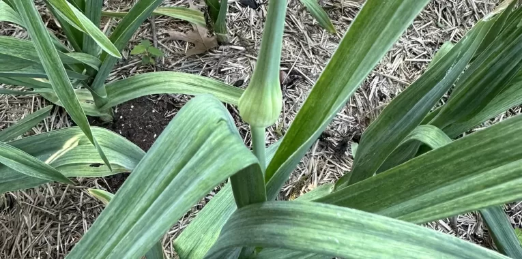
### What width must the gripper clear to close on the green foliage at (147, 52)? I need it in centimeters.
4.9 cm

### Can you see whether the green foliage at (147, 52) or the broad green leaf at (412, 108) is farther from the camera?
The green foliage

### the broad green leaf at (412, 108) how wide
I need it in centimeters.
3.9 cm

